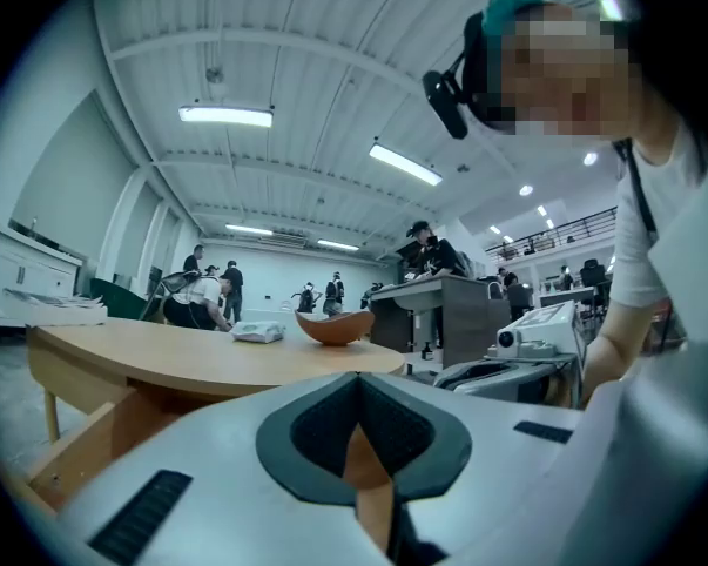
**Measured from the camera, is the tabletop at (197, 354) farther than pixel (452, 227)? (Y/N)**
N

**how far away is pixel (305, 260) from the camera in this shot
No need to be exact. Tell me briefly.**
That's 5.2 m.

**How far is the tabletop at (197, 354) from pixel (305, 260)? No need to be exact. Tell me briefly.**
Roughly 5.2 m in a straight line.

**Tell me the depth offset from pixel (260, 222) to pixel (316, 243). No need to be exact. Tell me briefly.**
by 0.9 m

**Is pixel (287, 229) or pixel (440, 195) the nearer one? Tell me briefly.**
I'd say pixel (440, 195).

